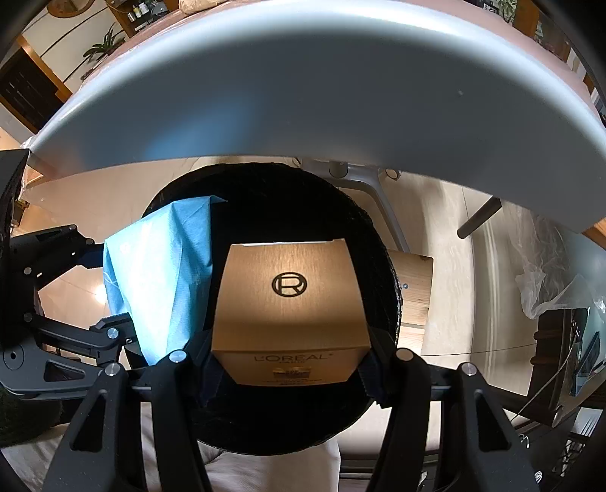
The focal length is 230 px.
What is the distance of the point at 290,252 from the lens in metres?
0.100

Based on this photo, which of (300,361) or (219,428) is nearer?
(300,361)

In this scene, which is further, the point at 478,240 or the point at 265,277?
the point at 478,240

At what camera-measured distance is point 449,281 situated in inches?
29.16

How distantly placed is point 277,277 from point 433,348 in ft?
2.783

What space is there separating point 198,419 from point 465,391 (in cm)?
18.0

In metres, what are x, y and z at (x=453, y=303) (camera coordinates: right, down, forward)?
(0.600, 0.181, 0.716)

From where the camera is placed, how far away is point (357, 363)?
83mm

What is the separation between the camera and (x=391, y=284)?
0.160 meters

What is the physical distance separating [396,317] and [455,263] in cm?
81.9

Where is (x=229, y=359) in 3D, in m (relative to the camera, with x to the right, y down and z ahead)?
(-0.023, 0.038, 0.077)

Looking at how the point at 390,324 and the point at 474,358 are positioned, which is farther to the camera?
the point at 474,358

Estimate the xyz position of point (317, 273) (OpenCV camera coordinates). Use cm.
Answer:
(0.9, 0.7, 9.2)

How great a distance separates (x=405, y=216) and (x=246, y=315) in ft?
2.927

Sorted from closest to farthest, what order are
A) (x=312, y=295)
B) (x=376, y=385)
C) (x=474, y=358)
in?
(x=376, y=385) < (x=312, y=295) < (x=474, y=358)

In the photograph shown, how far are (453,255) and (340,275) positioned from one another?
2.966ft

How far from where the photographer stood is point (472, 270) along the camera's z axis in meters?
0.733

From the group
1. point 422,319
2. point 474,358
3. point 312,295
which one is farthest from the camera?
point 474,358

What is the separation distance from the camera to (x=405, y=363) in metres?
0.066

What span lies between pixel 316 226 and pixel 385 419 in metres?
0.825

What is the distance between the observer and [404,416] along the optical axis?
0.045m

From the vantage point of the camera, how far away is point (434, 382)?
0.060 meters

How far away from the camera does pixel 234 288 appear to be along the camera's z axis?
0.089 m
